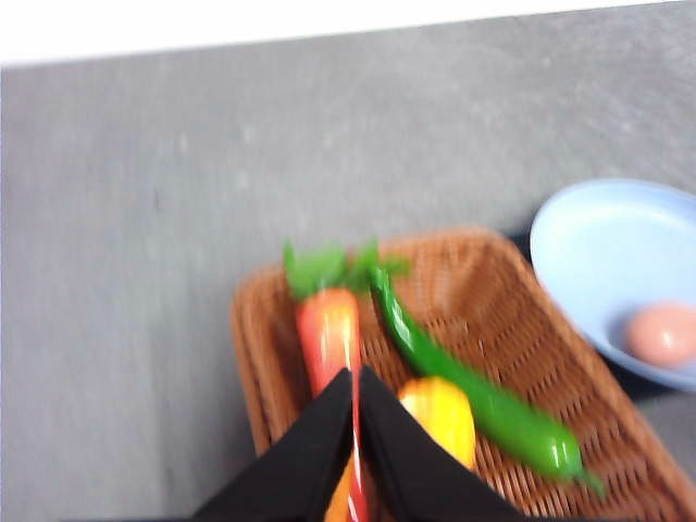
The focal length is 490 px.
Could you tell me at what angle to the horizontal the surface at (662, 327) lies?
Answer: roughly 22 degrees
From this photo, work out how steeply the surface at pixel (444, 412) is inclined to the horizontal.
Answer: roughly 5 degrees
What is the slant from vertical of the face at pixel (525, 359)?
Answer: roughly 25 degrees
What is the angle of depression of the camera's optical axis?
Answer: roughly 49 degrees
